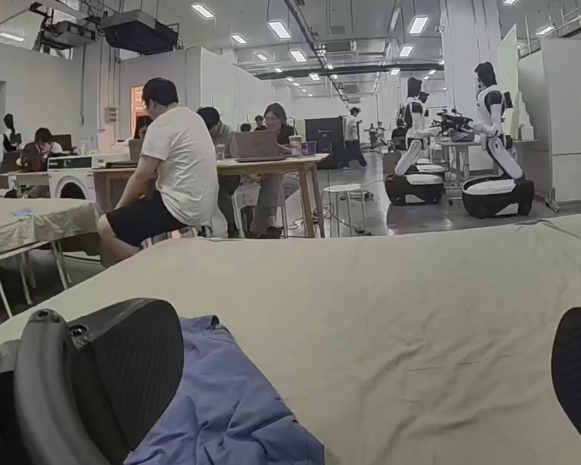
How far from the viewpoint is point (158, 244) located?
55.57 inches

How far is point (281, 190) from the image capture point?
2.752m

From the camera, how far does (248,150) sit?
2427 mm

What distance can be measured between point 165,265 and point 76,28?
289.02 inches

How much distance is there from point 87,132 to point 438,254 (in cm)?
796.5

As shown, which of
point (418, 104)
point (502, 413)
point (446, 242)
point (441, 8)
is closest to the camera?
point (502, 413)

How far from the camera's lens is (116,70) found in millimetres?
6905

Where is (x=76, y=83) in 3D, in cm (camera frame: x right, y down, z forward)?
(-507.9, -293.7, 644.0)

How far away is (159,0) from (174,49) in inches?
48.91

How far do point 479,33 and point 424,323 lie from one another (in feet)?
20.412

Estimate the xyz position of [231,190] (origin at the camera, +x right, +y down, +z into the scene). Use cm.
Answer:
(-52.8, -35.3, 302.8)

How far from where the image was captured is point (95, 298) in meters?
0.889

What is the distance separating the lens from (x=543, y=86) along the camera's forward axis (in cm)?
248.4

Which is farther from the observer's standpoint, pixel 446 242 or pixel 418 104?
pixel 418 104

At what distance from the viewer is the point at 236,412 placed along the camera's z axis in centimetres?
46.6

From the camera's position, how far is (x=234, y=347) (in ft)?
2.109

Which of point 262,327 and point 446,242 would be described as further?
point 446,242

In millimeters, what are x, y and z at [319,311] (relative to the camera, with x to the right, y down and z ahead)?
(61, 183, 787)

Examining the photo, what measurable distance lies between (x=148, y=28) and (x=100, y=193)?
5.050 m

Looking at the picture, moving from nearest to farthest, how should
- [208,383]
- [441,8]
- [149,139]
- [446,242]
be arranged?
[208,383] → [446,242] → [149,139] → [441,8]

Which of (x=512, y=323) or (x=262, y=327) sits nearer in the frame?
(x=512, y=323)

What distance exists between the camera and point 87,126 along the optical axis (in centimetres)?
673.1

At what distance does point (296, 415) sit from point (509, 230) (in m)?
1.060
